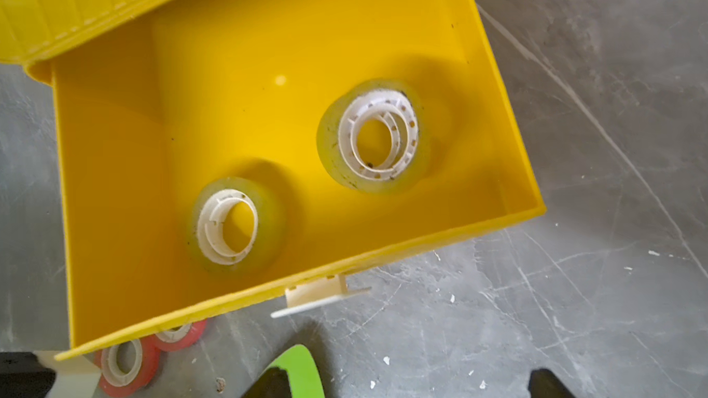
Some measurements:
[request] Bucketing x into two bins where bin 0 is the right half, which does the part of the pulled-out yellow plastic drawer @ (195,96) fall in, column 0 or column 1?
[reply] column 1
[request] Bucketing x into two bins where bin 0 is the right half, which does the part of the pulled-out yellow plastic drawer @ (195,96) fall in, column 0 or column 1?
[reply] column 1
